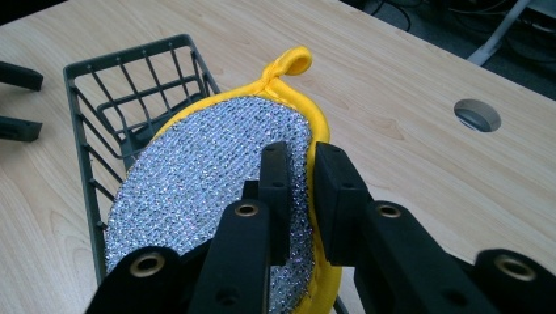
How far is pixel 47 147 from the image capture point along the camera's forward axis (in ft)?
0.924

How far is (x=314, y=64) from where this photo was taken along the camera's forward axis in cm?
35.5

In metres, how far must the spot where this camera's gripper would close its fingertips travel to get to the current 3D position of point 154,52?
0.169

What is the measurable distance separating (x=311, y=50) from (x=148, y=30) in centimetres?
22.3

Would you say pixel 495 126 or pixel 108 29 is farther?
pixel 108 29

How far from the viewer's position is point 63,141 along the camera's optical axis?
0.286 metres

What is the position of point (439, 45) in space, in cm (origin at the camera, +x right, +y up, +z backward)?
(81.5, 56.4, -141.1)

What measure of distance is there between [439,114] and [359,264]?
0.297 m

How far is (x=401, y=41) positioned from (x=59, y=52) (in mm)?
448

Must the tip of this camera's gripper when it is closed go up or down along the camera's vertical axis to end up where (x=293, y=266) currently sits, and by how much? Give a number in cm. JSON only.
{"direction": "down", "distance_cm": 2.6}

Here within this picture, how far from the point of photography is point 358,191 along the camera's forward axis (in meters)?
0.075

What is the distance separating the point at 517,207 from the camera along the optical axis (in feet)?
0.839

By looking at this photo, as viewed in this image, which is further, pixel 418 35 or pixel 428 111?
pixel 418 35

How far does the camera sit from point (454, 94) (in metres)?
0.332

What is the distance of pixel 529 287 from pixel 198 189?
0.093 m

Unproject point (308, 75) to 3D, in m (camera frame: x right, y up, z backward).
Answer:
(0.039, 0.100, -0.344)

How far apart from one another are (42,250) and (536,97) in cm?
52.7

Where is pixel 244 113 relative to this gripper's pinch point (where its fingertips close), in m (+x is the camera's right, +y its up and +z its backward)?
(-0.022, 0.026, 0.000)

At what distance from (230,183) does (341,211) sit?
44mm

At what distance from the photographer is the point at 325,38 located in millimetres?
384

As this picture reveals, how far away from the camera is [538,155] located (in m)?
0.288

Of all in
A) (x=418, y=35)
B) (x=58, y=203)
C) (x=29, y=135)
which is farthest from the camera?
(x=418, y=35)

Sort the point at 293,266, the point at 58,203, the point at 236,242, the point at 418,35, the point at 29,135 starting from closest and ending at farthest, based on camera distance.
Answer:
1. the point at 236,242
2. the point at 293,266
3. the point at 58,203
4. the point at 29,135
5. the point at 418,35

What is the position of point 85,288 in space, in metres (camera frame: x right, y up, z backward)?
(-0.145, -0.099, -0.214)

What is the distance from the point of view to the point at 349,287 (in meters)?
0.217

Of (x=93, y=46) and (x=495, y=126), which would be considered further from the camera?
(x=93, y=46)

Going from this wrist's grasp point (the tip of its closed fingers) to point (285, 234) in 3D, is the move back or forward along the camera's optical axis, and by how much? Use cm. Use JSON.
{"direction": "back", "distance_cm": 3.5}
